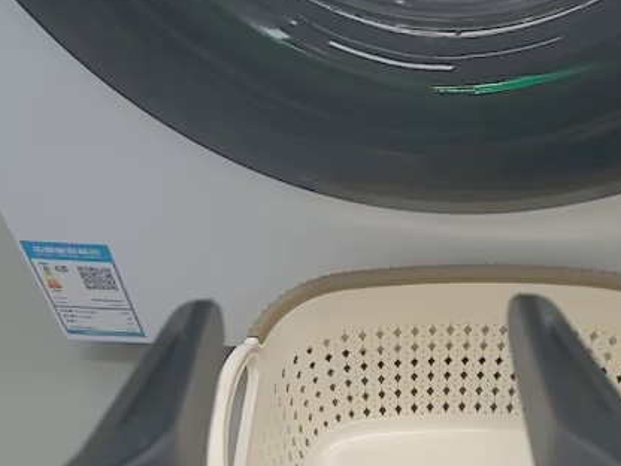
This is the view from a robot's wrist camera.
The spot at column 336, row 293 nearer to the lens than the spot at column 251, row 100? True or false? False.
From the camera, how far is the spot at column 382, row 190? Reply in plain English. From the look of it, the spot at column 382, row 190 is 371 mm from the camera.
Is the distance from the camera to the spot at column 406, row 444 greater than the distance to the spot at column 293, row 8? True or false? True.
Find the depth of the spot at column 33, row 341. Reply in plain English. The distance between the lens and the spot at column 33, row 341 is 542 mm.
